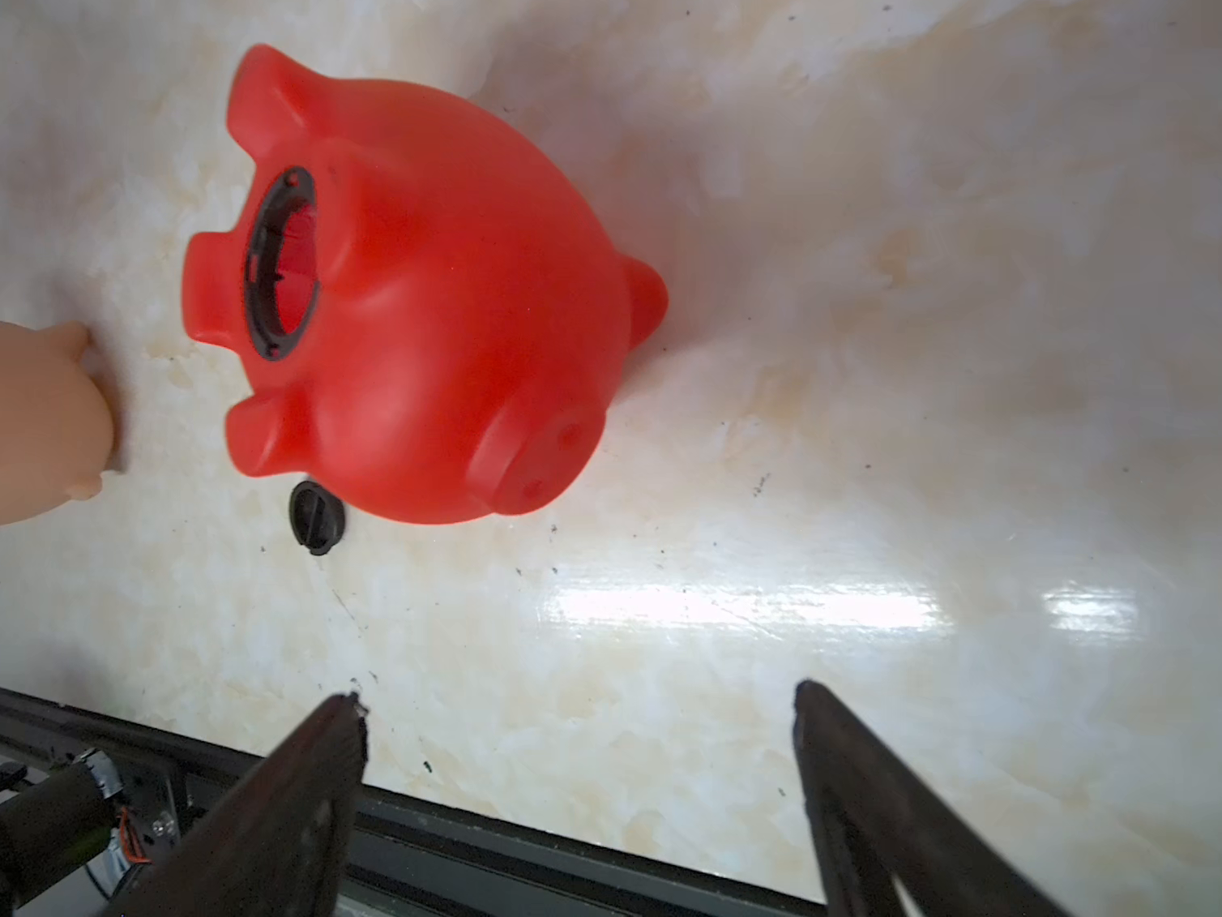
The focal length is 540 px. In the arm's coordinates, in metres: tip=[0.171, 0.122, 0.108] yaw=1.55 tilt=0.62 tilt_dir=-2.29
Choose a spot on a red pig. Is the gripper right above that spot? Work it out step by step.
Red pig: at (430, 306)
Where the gripper would land: (725, 550)
Gap right in the picture ≈ -0.036 m
Gap up in the picture ≈ 0.069 m
Picture right, in the arm's axes = (cos(yaw), sin(yaw)) = (cos(1.55), sin(1.55)) = (0.021, 1.000)
Picture up, in the arm's axes = (-sin(yaw), cos(yaw)) = (-1.000, 0.021)
Move = gap right * picture right + gap up * picture up = -0.036 * (0.021, 1.000) + 0.069 * (-1.000, 0.021) = (-0.070, -0.035) m
Target = tip + move = (0.171, 0.122) + (-0.070, -0.035) = (0.101, 0.087) m
Distance to move = sqrt((-0.070)^2 + (-0.035)^2) = 0.078 m
Lined up (within 0.02 m)? 0.078 >= 0.02, so no
